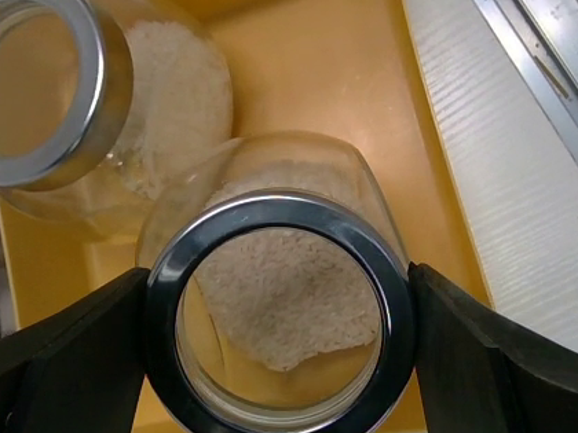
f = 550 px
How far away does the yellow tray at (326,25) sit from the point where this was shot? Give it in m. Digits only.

0.253

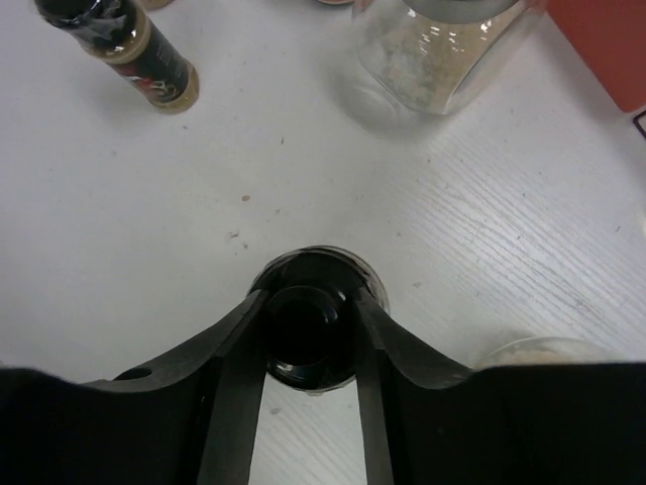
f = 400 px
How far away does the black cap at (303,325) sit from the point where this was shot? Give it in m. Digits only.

0.132

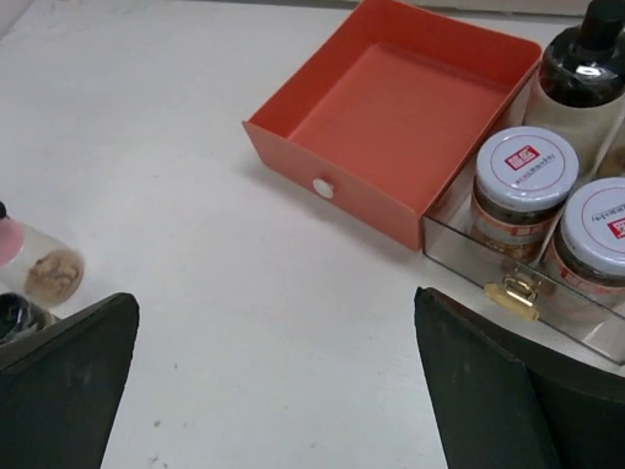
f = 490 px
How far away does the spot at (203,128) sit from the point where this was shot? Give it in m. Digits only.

0.528

